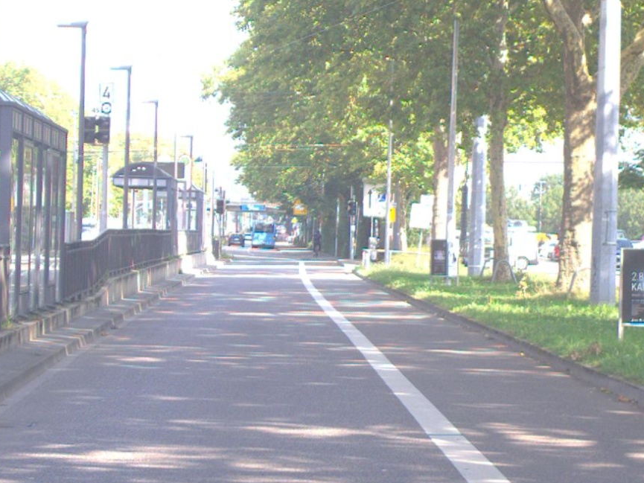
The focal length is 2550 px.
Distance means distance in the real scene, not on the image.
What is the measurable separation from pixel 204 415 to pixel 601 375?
21.5 ft

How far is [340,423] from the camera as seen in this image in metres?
19.7

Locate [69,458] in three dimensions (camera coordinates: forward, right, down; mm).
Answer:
(16671, -1654, 1414)

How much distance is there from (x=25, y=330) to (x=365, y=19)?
4068 centimetres

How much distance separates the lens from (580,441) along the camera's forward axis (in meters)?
18.1

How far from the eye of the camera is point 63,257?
110ft

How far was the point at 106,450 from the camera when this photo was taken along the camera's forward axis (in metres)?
17.4

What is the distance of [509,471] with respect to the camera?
1582 centimetres

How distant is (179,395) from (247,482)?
795 centimetres

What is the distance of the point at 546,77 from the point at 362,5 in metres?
6.91

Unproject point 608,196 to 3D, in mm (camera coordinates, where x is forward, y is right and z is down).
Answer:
(52081, 5835, -902)

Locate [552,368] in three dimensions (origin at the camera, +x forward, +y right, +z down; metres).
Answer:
(27.70, 2.50, 1.36)

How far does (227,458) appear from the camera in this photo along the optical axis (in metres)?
16.8

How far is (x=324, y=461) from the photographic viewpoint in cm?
1682

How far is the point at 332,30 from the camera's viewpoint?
66.9m

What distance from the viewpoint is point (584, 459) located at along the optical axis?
16.8 meters
